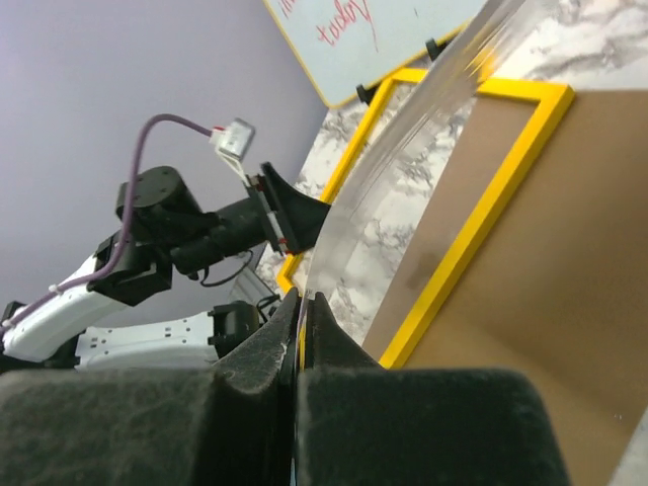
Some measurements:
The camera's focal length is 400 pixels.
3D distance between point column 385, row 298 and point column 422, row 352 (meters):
0.10
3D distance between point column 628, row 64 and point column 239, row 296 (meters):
0.77
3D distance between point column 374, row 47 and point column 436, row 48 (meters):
0.11
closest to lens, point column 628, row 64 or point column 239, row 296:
point column 628, row 64
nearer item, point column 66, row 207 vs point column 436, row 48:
point column 436, row 48
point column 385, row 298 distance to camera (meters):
0.56
